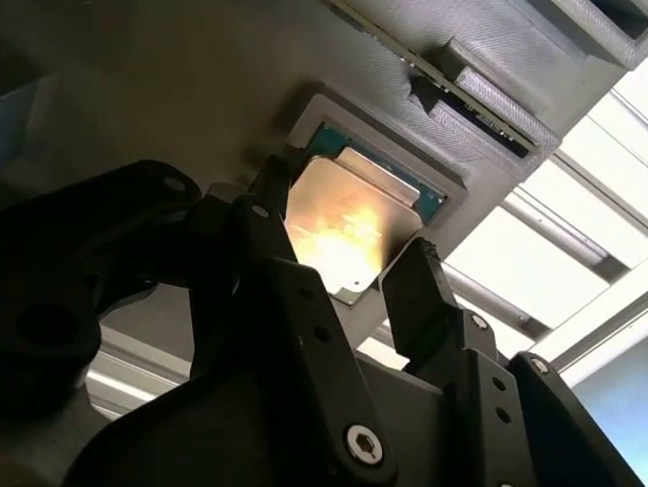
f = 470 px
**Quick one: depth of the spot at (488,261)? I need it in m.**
~0.182 m

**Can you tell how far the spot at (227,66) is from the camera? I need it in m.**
~0.135 m

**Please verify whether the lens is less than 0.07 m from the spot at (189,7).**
no

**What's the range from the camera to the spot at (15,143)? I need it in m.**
~0.144 m

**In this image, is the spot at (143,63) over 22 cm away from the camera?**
no

